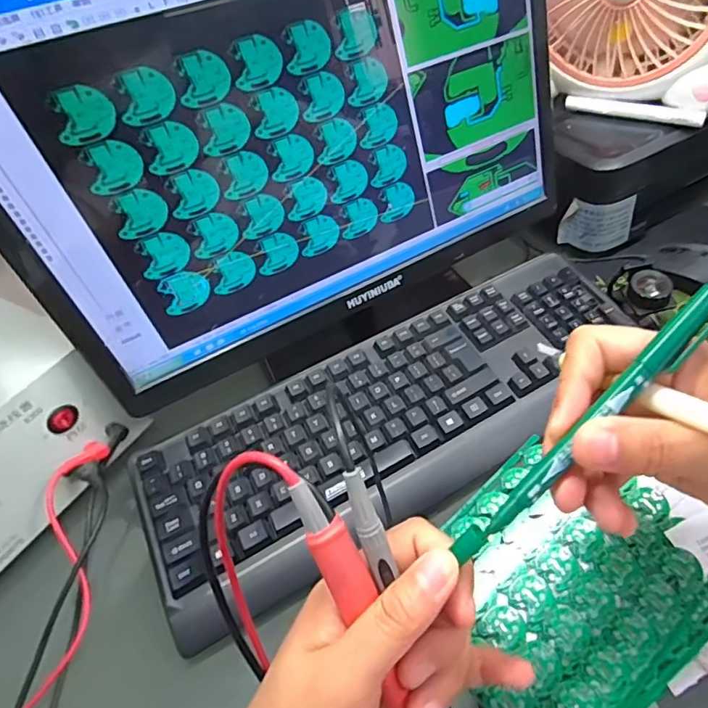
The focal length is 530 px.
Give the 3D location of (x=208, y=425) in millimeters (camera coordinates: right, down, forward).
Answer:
(-112, 55, 462)

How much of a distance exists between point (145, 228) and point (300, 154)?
120 mm

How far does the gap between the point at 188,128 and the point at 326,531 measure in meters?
0.289

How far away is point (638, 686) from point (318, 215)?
366 mm

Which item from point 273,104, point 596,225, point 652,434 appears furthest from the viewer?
point 596,225

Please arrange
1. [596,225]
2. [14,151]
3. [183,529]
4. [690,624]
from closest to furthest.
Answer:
[690,624], [14,151], [183,529], [596,225]

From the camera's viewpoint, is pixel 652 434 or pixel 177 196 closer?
pixel 652 434

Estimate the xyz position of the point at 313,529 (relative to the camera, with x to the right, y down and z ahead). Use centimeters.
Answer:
(-1.2, 6.2, 20.2)

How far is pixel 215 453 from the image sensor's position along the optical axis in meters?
0.448

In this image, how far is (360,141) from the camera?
41.6 cm

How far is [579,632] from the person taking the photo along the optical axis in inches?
9.94

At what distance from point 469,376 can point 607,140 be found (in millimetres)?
289

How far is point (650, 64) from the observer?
0.482 m

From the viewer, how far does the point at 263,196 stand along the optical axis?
16.19 inches

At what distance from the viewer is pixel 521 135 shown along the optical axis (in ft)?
1.545

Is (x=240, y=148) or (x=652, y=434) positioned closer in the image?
(x=652, y=434)

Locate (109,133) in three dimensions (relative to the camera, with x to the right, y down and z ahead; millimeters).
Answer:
(-149, -140, 355)

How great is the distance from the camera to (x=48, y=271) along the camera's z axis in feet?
1.267

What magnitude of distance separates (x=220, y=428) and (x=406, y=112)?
29.7 cm

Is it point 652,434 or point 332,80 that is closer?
point 652,434

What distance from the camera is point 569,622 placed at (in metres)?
0.257

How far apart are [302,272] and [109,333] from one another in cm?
37.1

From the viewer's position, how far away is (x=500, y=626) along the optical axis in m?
0.265
